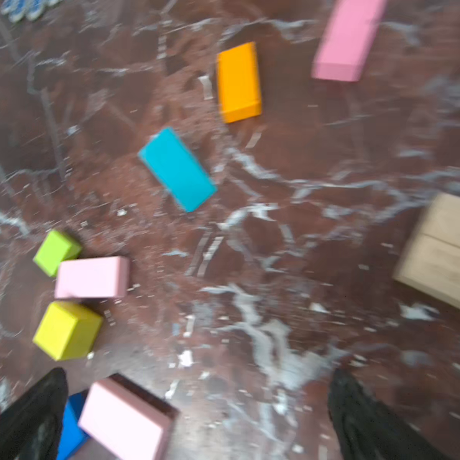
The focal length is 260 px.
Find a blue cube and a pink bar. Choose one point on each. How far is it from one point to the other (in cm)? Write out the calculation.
Blue cube: pixel (166, 157), depth ≈ 19.7 cm
Pink bar: pixel (348, 37), depth ≈ 18.4 cm
Difference across the image ≈ 15.1 cm
Depth difference = 19.7 - 18.4 = 1.3 cm
Distance = √(difference across the image² + depth difference²) = √(15.1² + 1.3²) = 15.2 cm
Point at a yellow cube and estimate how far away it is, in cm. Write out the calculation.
Position in the image: (69, 326)
Edges: (41, 320), (93, 343)
Size in the image = √((93 - 41)² + (343 - 320)²) = 57 px
True size ≈ 4.2 cm
Distance from the camera = focal length · true size / size in the image = 260 · 4.2 / 57 = 19.2 cm
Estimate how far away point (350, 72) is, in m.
0.185
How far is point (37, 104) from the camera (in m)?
0.323
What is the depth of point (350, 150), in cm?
18.0
